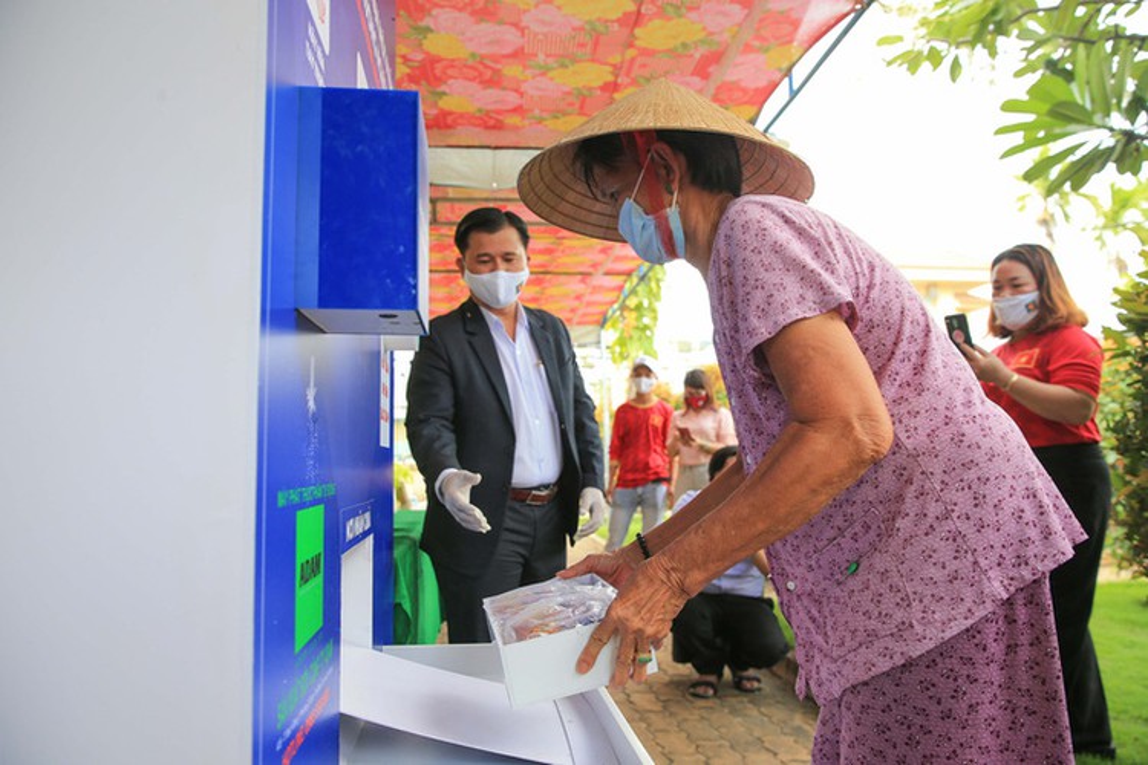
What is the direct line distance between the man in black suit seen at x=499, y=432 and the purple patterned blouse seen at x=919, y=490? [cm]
134 centimetres
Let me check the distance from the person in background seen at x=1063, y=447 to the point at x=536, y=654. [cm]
207 centimetres
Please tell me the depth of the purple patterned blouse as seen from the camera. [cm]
136 centimetres
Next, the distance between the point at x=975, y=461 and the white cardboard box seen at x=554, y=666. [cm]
59 centimetres
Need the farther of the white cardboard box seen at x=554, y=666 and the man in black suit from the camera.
The man in black suit
